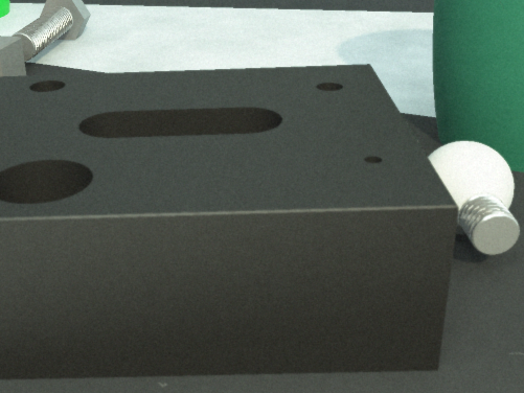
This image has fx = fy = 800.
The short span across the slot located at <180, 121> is 1.0 in.
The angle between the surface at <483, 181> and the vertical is 60°.
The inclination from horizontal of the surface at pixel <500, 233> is 90°.
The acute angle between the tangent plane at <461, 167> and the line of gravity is 52°.
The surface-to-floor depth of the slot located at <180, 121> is 0.4 in.
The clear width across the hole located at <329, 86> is 0.4 in.
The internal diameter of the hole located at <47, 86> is 0.6 in.
